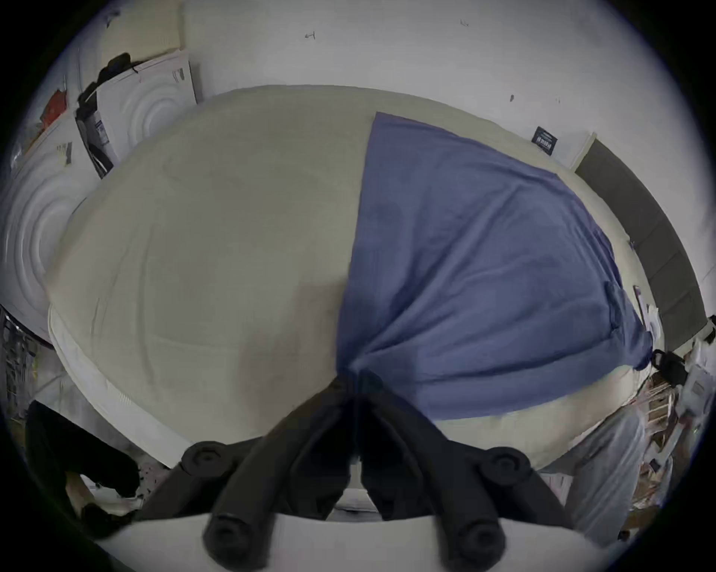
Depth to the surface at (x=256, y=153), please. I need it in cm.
24.1 centimetres.

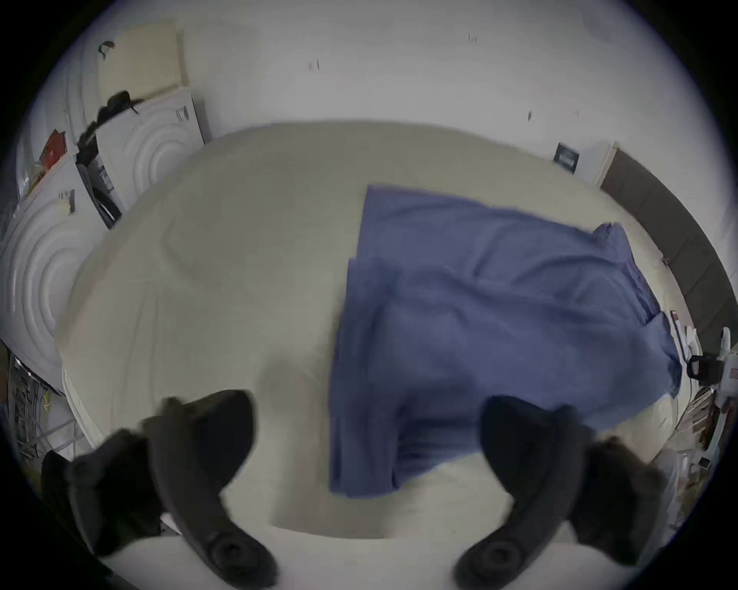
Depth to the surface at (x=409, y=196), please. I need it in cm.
28.9 centimetres.

